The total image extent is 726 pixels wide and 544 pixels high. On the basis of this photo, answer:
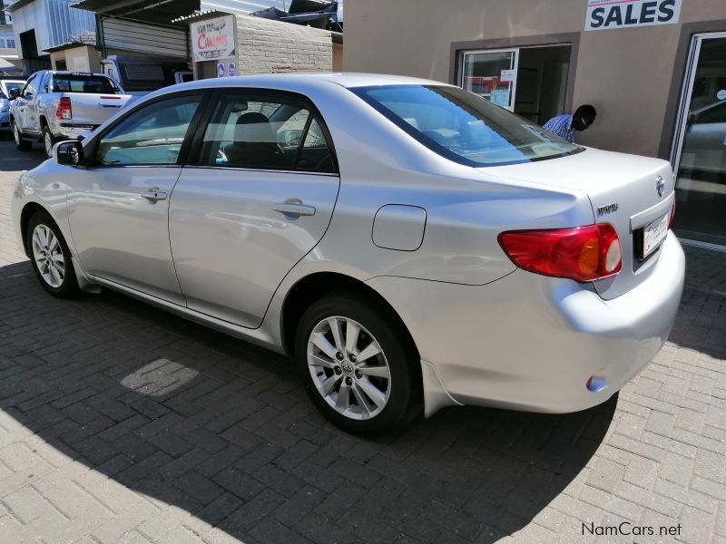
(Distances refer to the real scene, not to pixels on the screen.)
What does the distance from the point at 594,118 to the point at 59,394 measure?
6240mm

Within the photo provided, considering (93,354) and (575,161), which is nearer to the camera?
(575,161)

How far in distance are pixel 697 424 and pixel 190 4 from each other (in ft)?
65.9

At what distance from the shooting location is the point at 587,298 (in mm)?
2256

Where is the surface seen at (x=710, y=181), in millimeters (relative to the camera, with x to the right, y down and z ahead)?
(3955, -1029, 6746)

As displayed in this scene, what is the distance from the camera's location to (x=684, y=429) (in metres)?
3.02

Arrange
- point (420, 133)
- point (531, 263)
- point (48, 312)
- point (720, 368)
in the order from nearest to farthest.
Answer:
point (531, 263)
point (420, 133)
point (720, 368)
point (48, 312)

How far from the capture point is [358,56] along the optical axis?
938cm

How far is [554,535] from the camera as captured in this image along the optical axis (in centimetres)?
231

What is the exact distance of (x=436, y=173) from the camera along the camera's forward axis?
246cm

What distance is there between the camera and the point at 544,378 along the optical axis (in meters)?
2.29

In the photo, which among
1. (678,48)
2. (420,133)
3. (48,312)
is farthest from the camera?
(678,48)

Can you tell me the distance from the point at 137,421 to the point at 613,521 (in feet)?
7.49

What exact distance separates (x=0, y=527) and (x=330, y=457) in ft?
4.46

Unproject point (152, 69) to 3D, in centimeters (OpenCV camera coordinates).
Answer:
(-618, -594, 1734)

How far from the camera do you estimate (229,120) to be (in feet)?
10.9

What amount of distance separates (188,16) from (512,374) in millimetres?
20972

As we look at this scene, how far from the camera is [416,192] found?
97.4 inches

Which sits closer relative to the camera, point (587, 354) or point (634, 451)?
point (587, 354)

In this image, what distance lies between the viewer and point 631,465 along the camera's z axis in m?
2.73

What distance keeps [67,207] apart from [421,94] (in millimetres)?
2668

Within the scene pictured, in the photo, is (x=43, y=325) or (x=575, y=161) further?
(x=43, y=325)

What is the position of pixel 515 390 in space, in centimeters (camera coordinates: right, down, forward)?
(61, 48, 238)
